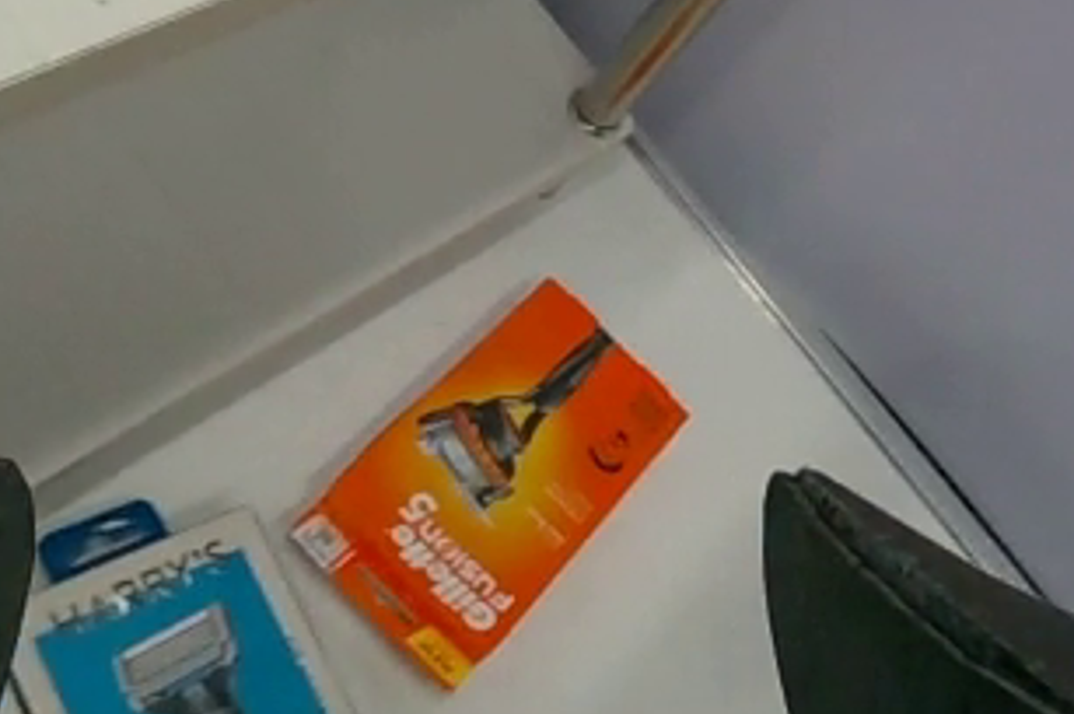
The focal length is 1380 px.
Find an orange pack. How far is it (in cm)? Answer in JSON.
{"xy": [467, 505], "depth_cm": 61.4}
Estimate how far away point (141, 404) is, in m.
0.531
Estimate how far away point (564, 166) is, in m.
0.675
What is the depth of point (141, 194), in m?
0.573
